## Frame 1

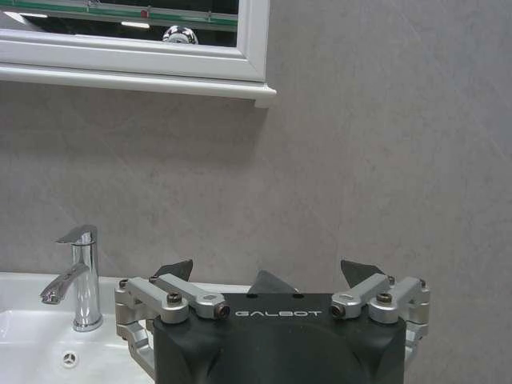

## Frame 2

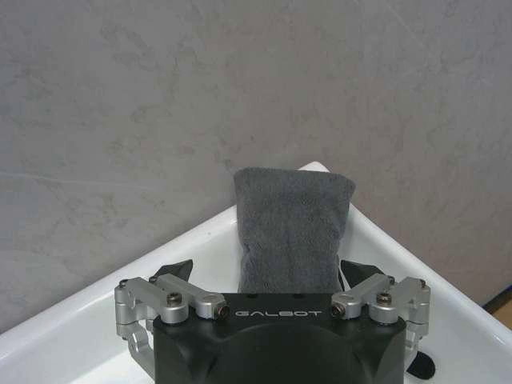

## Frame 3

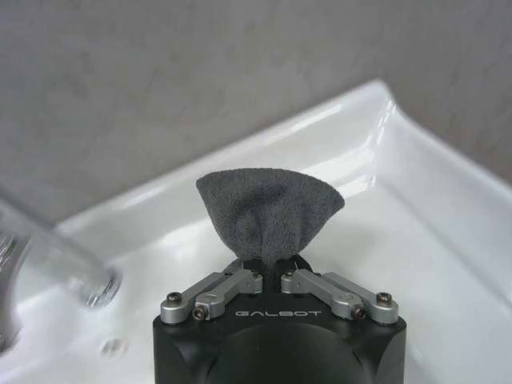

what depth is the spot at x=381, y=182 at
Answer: 34 centimeters
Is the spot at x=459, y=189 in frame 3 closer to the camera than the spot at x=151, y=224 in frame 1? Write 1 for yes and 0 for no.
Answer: 1
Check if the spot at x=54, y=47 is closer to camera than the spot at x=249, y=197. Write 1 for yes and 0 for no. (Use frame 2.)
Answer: 1
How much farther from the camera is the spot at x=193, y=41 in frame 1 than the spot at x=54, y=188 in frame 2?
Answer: 30 centimeters
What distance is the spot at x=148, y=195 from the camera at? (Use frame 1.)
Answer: 63 centimeters
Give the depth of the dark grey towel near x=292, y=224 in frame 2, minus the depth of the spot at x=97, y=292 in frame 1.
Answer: -35 centimeters
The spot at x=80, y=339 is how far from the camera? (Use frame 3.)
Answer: 34 centimeters
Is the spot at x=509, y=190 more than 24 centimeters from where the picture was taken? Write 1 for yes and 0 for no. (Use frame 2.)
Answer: 1
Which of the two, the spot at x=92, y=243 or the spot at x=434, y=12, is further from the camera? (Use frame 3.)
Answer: the spot at x=92, y=243
